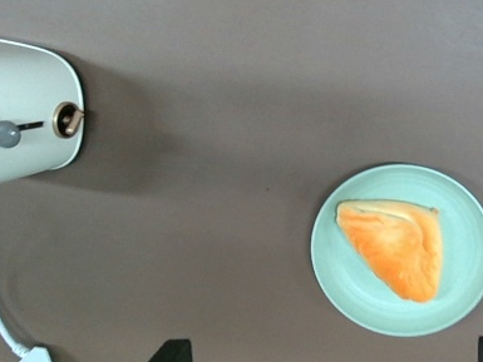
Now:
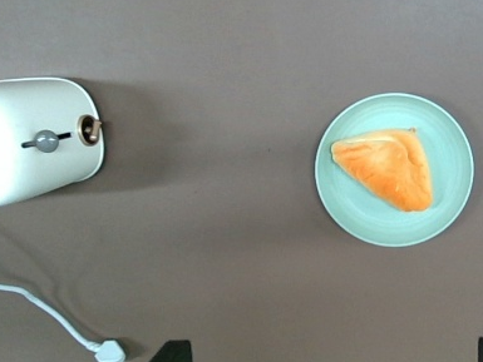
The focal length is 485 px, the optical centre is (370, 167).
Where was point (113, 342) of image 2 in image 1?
[43, 350]
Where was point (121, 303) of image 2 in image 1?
[62, 310]
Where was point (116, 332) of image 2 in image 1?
[50, 339]
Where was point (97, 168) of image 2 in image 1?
[69, 160]
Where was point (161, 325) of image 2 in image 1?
[101, 343]
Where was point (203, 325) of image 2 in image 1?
[148, 356]
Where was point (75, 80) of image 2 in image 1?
[66, 57]
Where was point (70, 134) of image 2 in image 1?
[43, 123]
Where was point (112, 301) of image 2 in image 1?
[53, 305]
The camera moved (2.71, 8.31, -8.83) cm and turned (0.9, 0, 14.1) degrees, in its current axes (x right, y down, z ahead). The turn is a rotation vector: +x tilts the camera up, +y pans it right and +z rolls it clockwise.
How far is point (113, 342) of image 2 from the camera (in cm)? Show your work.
Match in image 1: (43, 350)
Lens distortion: small
With the camera's turn undone = (43, 350) rotated by (-0.9, 0, -14.1) degrees = (96, 434)
Disparity in y = 434 − 342 = 92 px
Pixels from centre = 434 − 167 = 267 px
Depth = (focal length × move down − pixels from centre × move ahead) / disparity = (485 × 8.31 − 267 × (-8.83)) / 92 = (4030.35 − (-2357.61)) / 92 = 6387.96 / 92 = 69.4 cm
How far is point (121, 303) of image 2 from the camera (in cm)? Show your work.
Match in image 1: (62, 310)
Lens distortion: small
With the camera's turn undone = (62, 310) rotated by (-0.9, 0, -14.1) degrees = (105, 390)
Disparity in y = 390 − 303 = 87 px
Pixels from centre = 390 − 167 = 223 px
Depth = (focal length × move down − pixels from centre × move ahead) / disparity = (485 × 8.31 − 223 × (-8.83)) / 87 = (4030.35 − (-1969.09)) / 87 = 5999.44 / 87 = 69.0 cm
